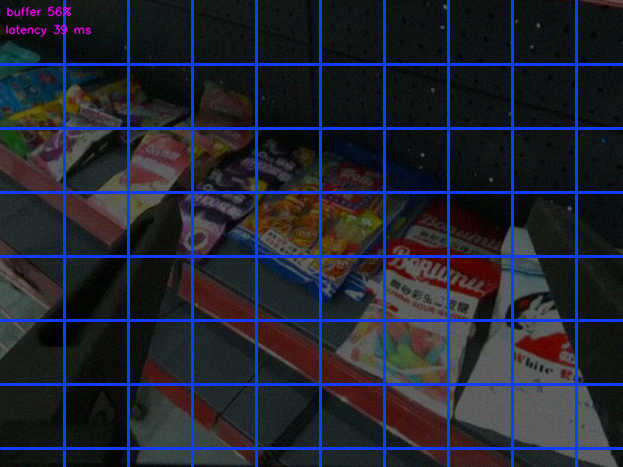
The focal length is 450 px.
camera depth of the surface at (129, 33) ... 0.853 metres
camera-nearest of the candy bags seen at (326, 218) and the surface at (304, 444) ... The candy bags seen at (326, 218)
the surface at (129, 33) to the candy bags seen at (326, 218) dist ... 0.581 metres
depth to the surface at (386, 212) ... 0.583 metres
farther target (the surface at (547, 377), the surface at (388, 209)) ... The surface at (388, 209)
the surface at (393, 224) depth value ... 0.576 metres
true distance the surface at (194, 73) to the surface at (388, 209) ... 0.463 metres
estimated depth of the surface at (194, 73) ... 0.815 metres
